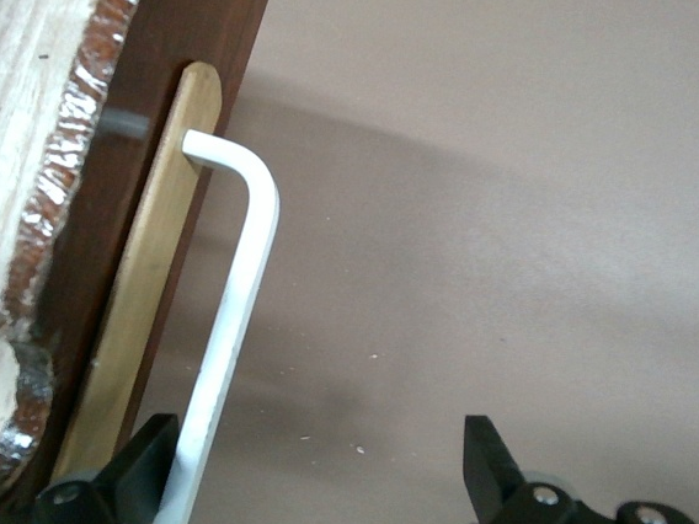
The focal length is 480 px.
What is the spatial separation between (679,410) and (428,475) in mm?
152

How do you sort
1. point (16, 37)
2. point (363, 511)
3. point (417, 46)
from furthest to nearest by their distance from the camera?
1. point (417, 46)
2. point (363, 511)
3. point (16, 37)

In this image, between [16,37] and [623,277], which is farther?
[623,277]

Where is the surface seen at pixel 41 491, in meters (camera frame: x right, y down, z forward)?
(-0.073, 0.054, 0.113)

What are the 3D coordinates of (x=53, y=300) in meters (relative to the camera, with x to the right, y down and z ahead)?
(-0.060, 0.008, 0.096)

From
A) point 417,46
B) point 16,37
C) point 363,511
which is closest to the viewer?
point 16,37

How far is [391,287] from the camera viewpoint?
286 millimetres

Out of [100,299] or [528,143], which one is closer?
[100,299]

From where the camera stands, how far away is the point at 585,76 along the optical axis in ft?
0.957

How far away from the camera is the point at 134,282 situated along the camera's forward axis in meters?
0.121

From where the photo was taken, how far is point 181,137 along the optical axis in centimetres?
12.6

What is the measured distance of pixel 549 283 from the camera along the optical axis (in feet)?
0.930

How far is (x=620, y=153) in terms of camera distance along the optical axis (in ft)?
0.944

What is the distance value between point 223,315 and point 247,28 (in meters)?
0.096

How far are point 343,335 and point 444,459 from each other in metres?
0.093

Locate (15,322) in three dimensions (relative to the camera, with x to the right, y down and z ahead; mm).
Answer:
(-64, 12, 91)

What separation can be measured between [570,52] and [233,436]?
0.312m

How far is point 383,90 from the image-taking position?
0.295 meters

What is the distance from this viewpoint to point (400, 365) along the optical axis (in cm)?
28.2

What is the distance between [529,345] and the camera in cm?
28.1

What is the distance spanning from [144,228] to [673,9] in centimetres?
34.1

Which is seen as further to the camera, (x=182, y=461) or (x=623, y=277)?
(x=623, y=277)

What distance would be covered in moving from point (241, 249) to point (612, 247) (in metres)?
0.243
